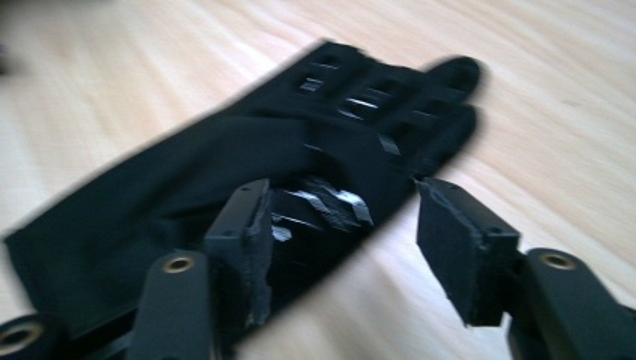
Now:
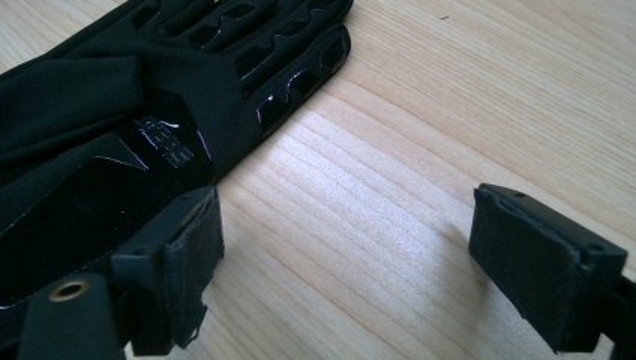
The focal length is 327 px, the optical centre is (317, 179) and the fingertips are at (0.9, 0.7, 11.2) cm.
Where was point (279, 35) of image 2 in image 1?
[422, 112]
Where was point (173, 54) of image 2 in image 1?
[332, 120]
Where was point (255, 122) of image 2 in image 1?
[401, 191]
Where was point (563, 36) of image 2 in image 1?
out of view
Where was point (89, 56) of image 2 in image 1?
[260, 115]
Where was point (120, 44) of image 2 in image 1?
[284, 106]
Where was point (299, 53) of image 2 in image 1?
[438, 131]
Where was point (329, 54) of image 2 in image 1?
[463, 134]
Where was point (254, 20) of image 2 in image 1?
[400, 96]
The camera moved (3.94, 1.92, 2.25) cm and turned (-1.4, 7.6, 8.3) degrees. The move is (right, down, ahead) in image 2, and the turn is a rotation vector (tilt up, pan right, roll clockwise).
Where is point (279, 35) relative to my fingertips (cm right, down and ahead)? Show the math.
Match in image 1: (422, 112)
Lens distortion: small
Without the rotation = (422, 112) rotated by (1.4, -7.6, -8.3) degrees = (366, 95)
Shift in x = 366 − 279 = 87 px
Pixels from centre = 366 − 317 = 49 px
Depth = (focal length × move right − pixels from centre × move ahead) ÷ shift = (327 × 3.94 − 49 × 2.25) ÷ 87 = (1288.38 − 110.25) ÷ 87 = 1178.13 ÷ 87 = 13.5 cm
Right of the camera = (x − centre x) × depth ÷ focal length = (279 − 317) × 13.5 ÷ 327 = -1.6 cm
Down from the camera = (y − centre y) × depth ÷ focal length = (35 − 179) × 13.5 ÷ 327 = -5.9 cm
Offset = (right, down, depth) − fingertips = (-1.6, -5.9, 13.5) − (0.9, 0.7, 11.2) = (-2.5, -6.6, 2.3) cm
Between the fingers? no
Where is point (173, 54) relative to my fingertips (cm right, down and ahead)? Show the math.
Match in image 1: (332, 120)
Lens distortion: small
Without the rotation = (332, 120) rotated by (1.4, -7.6, -8.3) degrees = (279, 113)
Shift in x = 279 − 173 = 106 px
Pixels from centre = 279 − 317 = -38 px
Depth = (focal length × move right − pixels from centre × move ahead) ÷ shift = (327 × 3.94 − (-38) × 2.25) ÷ 106 = (1288.38 − (-85.5)) ÷ 106 = 1373.88 ÷ 106 = 13.0 cm
Right of the camera = (x − centre x) × depth ÷ focal length = (173 − 317) × 13.0 ÷ 327 = -5.7 cm
Down from the camera = (y − centre y) × depth ÷ focal length = (54 − 179) × 13.0 ÷ 327 = -5.0 cm
Offset = (right, down, depth) − fingertips = (-5.7, -5.0, 13.0) − (0.9, 0.7, 11.2) = (-6.6, -5.7, 1.8) cm
Between the fingers? no
